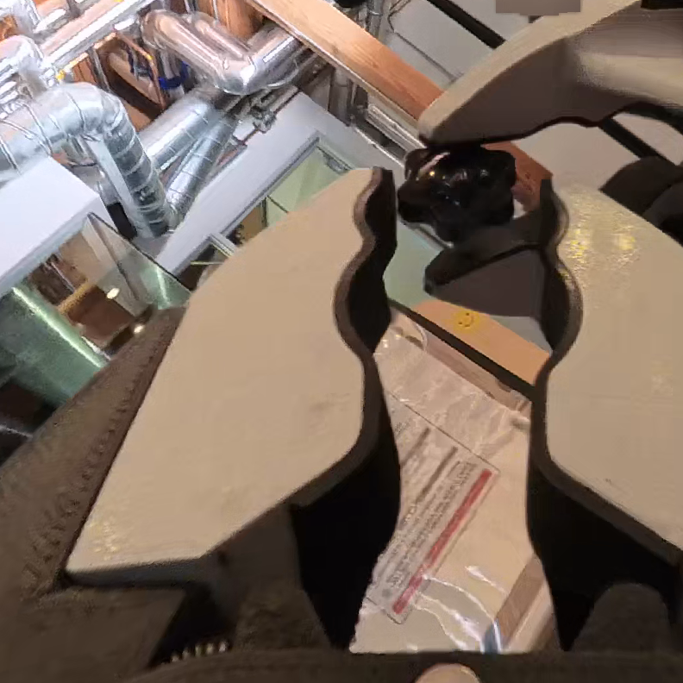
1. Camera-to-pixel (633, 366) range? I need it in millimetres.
80mm
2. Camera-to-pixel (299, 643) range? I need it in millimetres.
62mm
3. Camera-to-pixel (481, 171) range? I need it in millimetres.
125mm
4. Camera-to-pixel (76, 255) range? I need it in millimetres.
3606mm
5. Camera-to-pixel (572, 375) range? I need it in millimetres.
81mm
